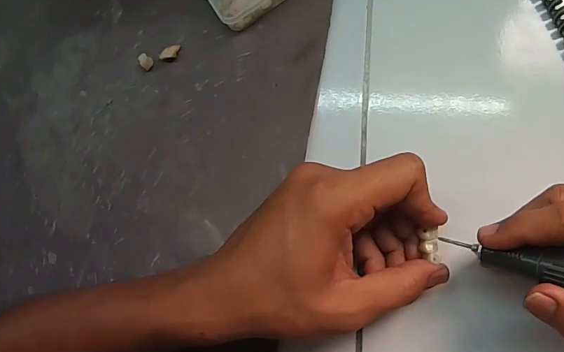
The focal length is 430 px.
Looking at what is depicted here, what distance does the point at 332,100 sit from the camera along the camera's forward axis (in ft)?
0.92

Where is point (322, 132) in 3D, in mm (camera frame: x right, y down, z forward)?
(26, -28, 278)

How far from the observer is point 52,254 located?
328mm

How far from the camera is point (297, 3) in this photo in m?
0.29

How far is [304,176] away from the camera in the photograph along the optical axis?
216 millimetres

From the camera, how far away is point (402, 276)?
0.22 metres

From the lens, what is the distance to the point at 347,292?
0.677 ft

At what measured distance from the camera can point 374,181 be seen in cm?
20.4

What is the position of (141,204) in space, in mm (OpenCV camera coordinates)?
(-105, 21, 306)

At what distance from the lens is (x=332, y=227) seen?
0.658ft

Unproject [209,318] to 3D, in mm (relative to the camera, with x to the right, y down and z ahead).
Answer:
(-41, 74, 217)

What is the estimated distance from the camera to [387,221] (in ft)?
0.80
